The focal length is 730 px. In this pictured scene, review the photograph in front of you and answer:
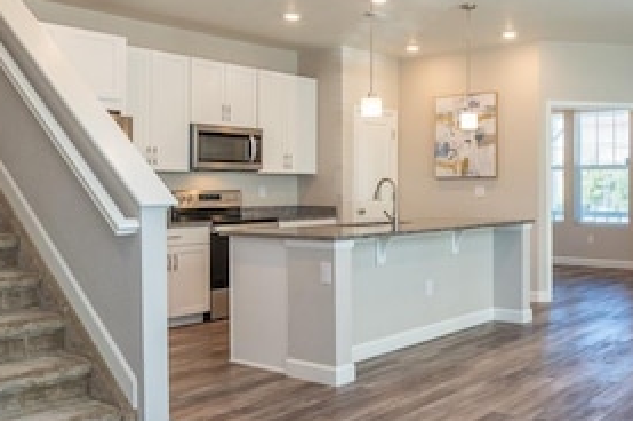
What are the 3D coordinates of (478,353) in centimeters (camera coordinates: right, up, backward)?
(116, -102, -508)

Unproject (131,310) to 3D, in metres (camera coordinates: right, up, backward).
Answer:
(-0.80, -0.46, -3.57)

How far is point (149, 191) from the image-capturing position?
11.6 ft

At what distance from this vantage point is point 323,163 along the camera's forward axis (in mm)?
8120

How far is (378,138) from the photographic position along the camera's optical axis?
27.4ft

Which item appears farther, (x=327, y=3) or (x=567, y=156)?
(x=567, y=156)

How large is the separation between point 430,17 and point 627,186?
505 cm

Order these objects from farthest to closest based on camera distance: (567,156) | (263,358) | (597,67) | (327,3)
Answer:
1. (567,156)
2. (597,67)
3. (327,3)
4. (263,358)

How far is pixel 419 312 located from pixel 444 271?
434mm

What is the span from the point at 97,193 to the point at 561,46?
5298 millimetres

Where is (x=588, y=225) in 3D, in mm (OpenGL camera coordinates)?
(4029, -209, -10320)

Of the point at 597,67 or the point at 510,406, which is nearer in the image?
the point at 510,406

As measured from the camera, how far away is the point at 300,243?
470 centimetres

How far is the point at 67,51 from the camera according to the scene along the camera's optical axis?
616 centimetres

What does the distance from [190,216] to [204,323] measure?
965 mm

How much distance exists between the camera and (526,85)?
7407mm

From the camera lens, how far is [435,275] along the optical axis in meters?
5.67

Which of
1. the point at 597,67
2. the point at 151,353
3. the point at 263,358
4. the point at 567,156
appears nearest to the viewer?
the point at 151,353

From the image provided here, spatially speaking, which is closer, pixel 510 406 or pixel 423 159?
pixel 510 406

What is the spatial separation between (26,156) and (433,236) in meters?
2.75

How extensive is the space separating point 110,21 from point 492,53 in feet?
12.0

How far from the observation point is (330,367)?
14.7ft

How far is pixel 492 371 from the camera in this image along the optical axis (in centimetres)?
456
